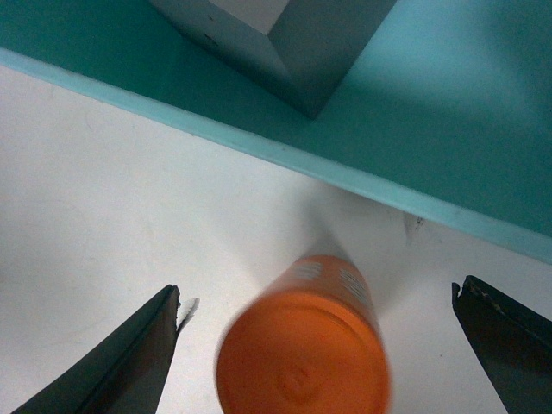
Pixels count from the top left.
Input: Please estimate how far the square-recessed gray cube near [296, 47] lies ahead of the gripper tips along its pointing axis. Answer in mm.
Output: 42 mm
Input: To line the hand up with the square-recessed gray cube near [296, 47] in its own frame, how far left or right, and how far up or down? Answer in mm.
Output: 2 mm to the left, then 61 mm up
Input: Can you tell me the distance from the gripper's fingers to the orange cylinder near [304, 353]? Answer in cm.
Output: 1.9 cm
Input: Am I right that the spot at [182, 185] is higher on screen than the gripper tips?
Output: yes
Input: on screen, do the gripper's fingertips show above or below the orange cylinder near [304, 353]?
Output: above
